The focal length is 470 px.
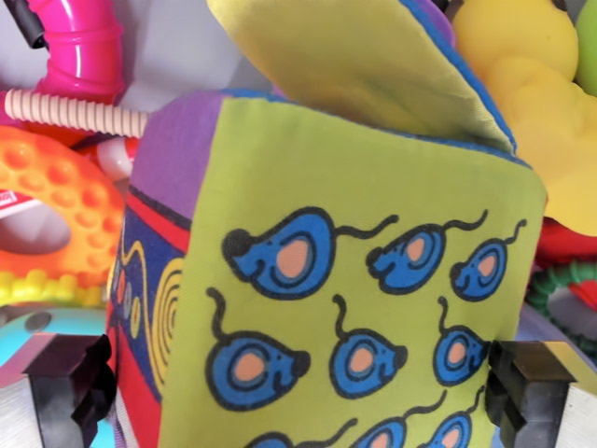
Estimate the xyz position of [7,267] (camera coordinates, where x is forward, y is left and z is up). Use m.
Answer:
(0.201, 0.126, -0.018)

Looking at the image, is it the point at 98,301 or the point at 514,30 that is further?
the point at 98,301

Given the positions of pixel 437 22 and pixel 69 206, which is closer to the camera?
pixel 437 22

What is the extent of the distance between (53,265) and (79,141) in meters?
0.055

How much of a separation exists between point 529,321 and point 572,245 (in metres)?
0.039

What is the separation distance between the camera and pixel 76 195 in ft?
0.587

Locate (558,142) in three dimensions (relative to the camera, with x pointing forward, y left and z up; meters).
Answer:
(0.147, -0.078, 0.026)

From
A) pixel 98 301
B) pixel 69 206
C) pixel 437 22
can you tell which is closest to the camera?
pixel 437 22

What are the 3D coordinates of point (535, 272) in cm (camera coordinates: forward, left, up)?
(21.4, -10.3, -2.1)

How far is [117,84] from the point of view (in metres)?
0.184

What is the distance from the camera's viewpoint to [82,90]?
0.179 m

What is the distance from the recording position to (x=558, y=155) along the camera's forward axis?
14.8 cm

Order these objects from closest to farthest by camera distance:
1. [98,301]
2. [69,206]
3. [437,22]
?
[437,22], [69,206], [98,301]

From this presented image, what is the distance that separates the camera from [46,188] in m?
0.174

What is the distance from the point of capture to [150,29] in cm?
19.5

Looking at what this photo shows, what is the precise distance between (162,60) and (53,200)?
0.235ft

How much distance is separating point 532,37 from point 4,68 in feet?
0.678

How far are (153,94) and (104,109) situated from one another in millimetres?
29

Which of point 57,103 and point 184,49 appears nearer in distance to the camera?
point 57,103

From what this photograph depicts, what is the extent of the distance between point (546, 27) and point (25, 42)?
20.0 centimetres

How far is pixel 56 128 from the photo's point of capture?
183 mm

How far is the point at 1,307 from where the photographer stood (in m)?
0.213

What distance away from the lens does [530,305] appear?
0.702 feet
